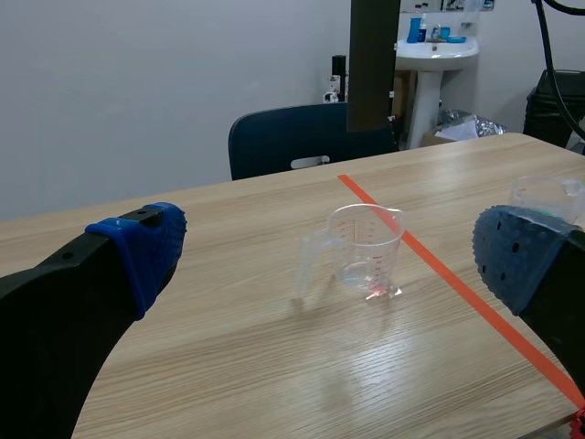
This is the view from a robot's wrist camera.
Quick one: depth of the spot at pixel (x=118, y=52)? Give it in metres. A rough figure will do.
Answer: 0.98 m
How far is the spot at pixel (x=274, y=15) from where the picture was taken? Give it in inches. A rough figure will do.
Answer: 58 in
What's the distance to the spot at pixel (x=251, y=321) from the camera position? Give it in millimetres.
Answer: 427 mm
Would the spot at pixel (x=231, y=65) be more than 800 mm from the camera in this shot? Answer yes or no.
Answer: yes
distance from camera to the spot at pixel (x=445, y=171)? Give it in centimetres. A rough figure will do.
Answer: 74 cm
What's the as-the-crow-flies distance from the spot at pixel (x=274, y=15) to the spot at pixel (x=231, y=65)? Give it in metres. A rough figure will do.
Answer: 0.33 m
